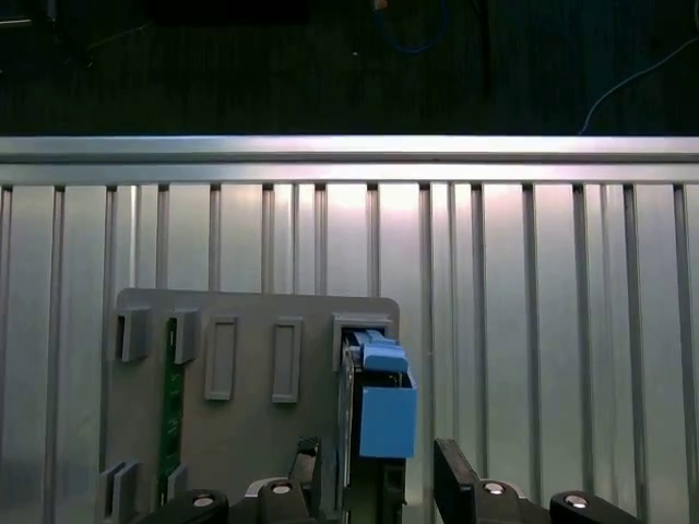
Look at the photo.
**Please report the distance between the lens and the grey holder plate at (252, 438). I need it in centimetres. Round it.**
Somewhere near 31 cm.

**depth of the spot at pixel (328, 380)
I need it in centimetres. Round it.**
I'd say 31 cm.

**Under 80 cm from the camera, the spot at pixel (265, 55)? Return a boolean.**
False

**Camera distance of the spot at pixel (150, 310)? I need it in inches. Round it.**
12 in or so.

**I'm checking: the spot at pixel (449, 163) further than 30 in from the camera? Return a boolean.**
False

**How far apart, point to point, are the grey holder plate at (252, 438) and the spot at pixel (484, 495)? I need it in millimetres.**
The distance is about 237 mm.

